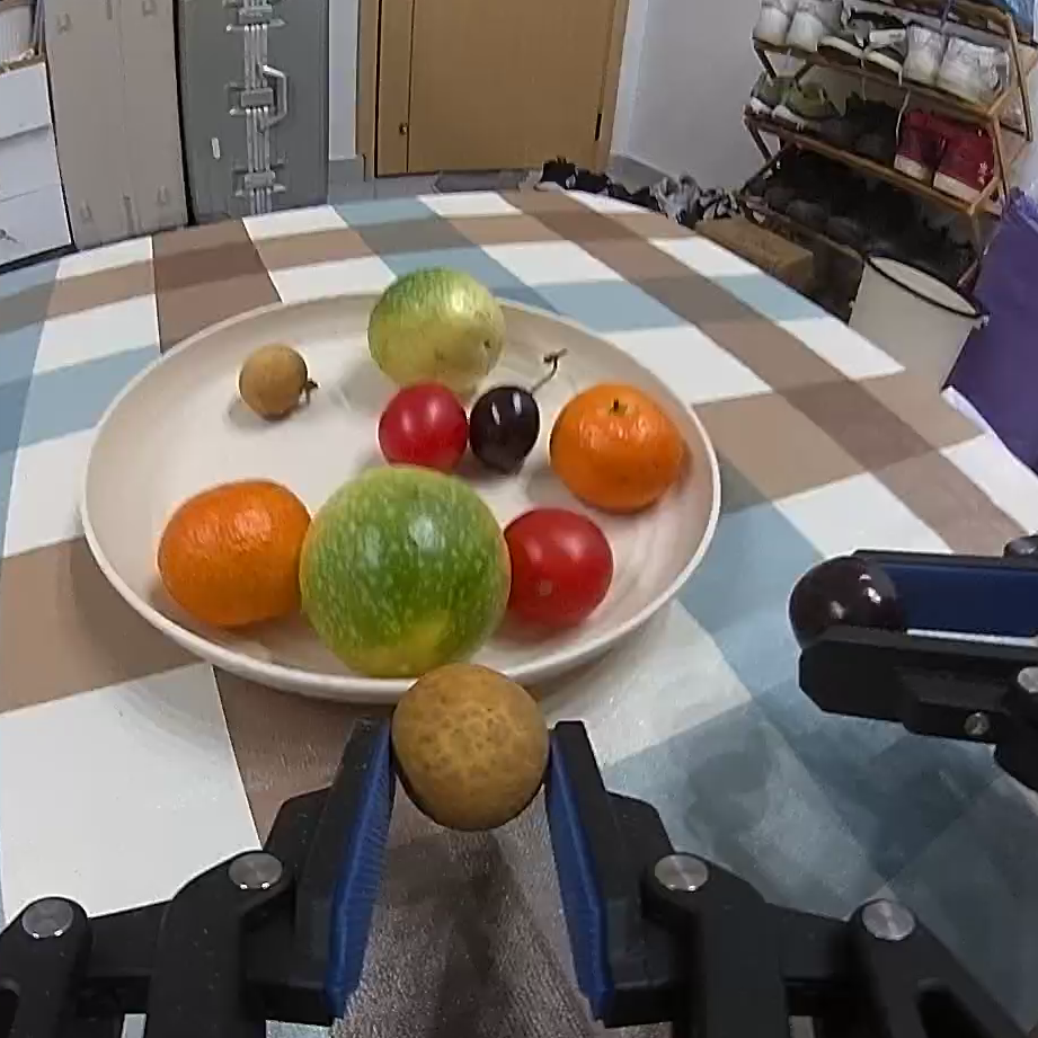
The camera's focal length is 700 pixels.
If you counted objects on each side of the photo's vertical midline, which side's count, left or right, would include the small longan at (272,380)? left
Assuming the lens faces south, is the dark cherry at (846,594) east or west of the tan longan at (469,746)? west
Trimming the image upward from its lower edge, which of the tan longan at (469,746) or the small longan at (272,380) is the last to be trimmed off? the small longan
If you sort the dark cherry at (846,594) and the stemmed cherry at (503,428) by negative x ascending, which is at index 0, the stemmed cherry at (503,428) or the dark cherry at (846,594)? the dark cherry
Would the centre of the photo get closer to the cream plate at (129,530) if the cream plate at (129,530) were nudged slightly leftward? no
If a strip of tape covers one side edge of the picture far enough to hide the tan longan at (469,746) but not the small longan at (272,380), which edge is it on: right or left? right
